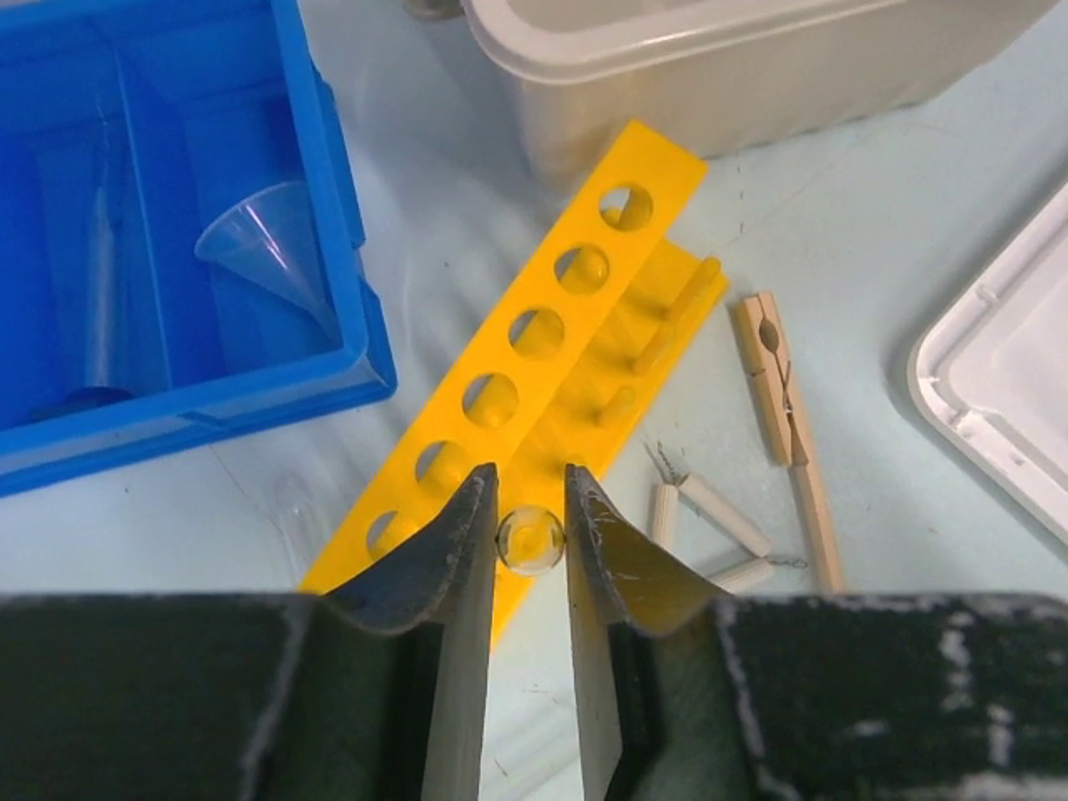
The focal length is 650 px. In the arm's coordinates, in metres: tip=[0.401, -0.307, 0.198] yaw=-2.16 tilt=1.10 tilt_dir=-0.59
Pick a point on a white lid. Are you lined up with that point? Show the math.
White lid: at (988, 374)
Where the gripper would land if lowered vertically: (534, 521)
Gap right in the picture ≈ 0.239 m
Gap up in the picture ≈ 0.074 m
Picture right, in the arm's axes = (cos(yaw), sin(yaw)) = (cos(-2.16), sin(-2.16)) = (-0.556, -0.831)
Picture up, in the arm's axes = (-sin(yaw), cos(yaw)) = (0.831, -0.556)
Move = gap right · picture right + gap up · picture up = 0.239 · (-0.556, -0.831) + 0.074 · (0.831, -0.556) = (-0.071, -0.240) m
New position = tip + move = (0.401, -0.307) + (-0.071, -0.240) = (0.330, -0.547) m
Distance to move = √((-0.071)² + (-0.240)²) = 0.250 m
Lined up (within 0.02 m)? 0.250 ≥ 0.02, so no
